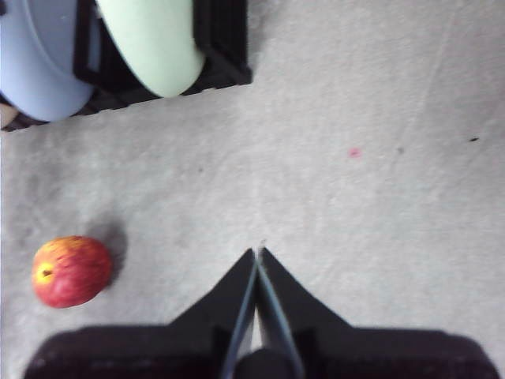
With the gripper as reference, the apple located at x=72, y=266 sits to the left.
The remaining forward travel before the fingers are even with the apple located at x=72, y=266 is 19.4 cm.
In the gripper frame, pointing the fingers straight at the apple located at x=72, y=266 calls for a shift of 18.7 cm left and 13.2 cm down.
